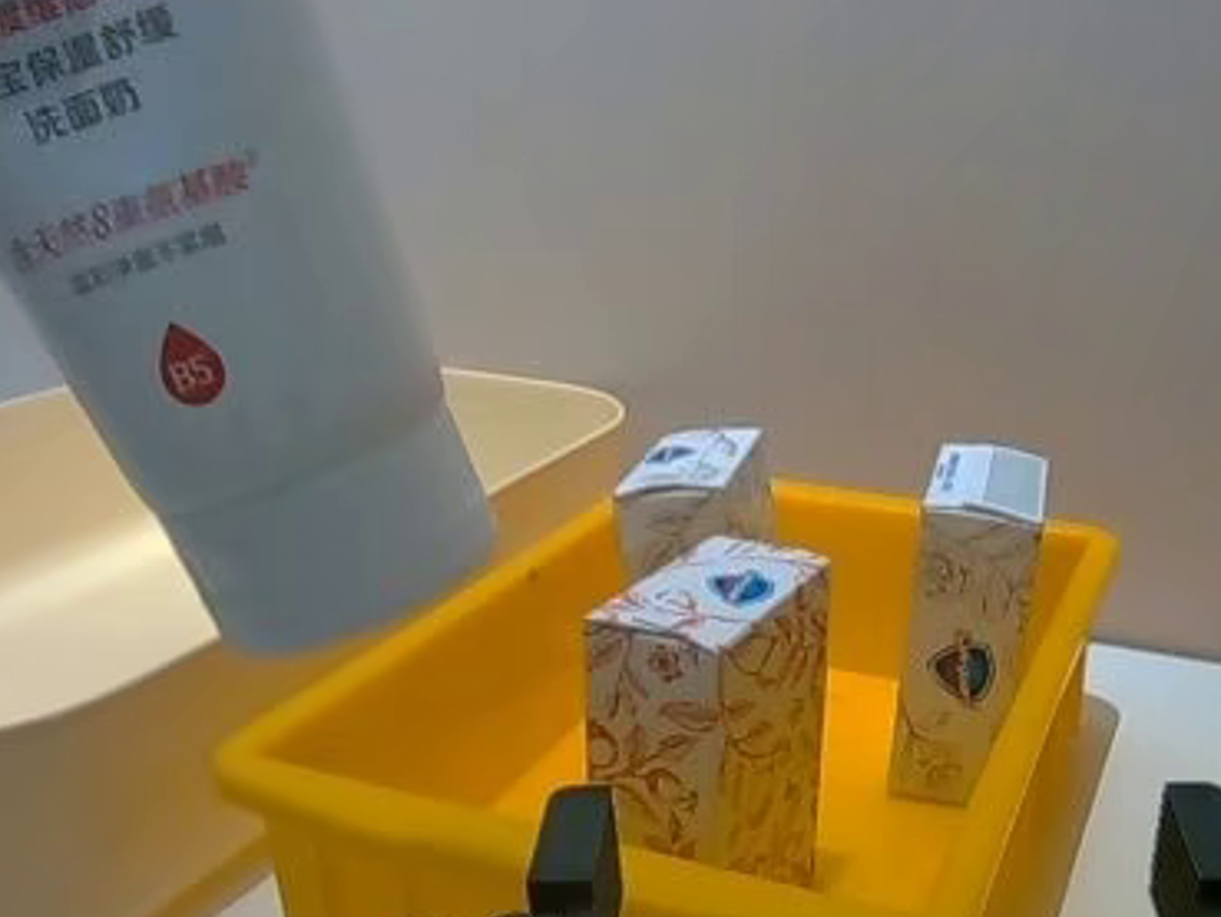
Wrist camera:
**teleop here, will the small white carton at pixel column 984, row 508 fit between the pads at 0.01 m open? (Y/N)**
N

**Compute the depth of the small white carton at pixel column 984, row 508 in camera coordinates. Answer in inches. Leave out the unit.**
14.6

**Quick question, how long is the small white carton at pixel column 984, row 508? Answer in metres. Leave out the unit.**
0.112

